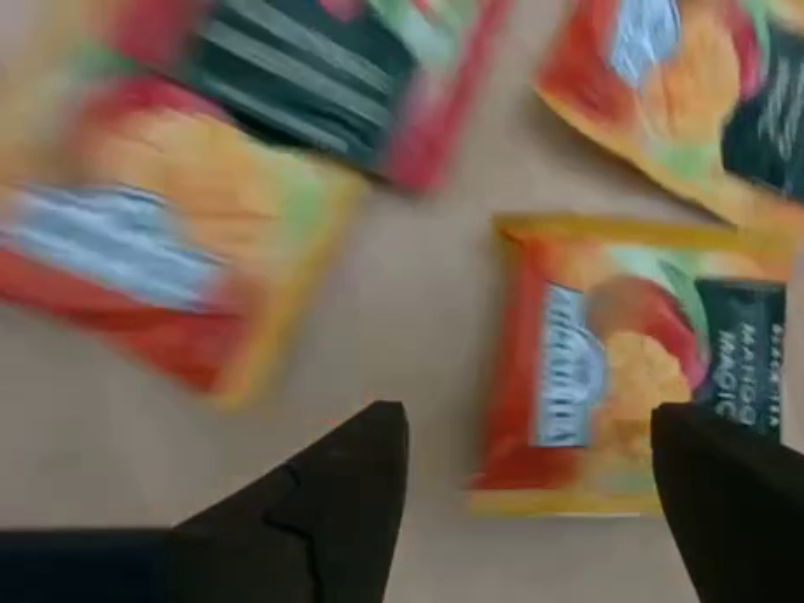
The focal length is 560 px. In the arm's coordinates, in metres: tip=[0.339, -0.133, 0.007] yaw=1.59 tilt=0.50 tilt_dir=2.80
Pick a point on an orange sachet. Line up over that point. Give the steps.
Orange sachet: at (638, 378)
Spot straight below the gripper: (527, 412)
Offset right in the image ≈ 0.024 m
Offset up in the image ≈ 0.007 m
Image right, in the arm's axes = (cos(yaw), sin(yaw)) = (cos(1.59), sin(1.59)) = (-0.019, 1.000)
Image up, in the arm's axes = (-sin(yaw), cos(yaw)) = (-1.000, -0.019)
Move = offset right × image right + offset up × image up = 0.024 × (-0.019, 1.000) + 0.007 × (-1.000, -0.019) = (-0.007, 0.024) m
Goal = tip + move = (0.339, -0.133) + (-0.007, 0.024) = (0.332, -0.109) m
Length of the move = √((-0.007)² + 0.024²) = 0.025 m
Lined up before moving (within 0.02 m)? 0.025 ≥ 0.02, so no
